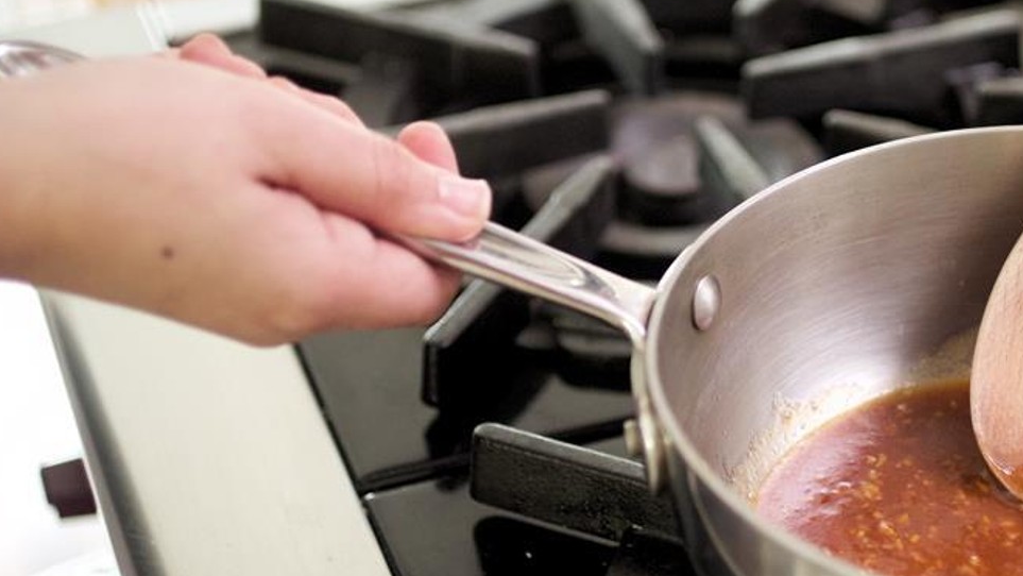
Question: Please tell me the depth of the saucepan handle near (547, 276) as seen from the camera.
A: 64 centimeters B: 41 centimeters
Answer: A

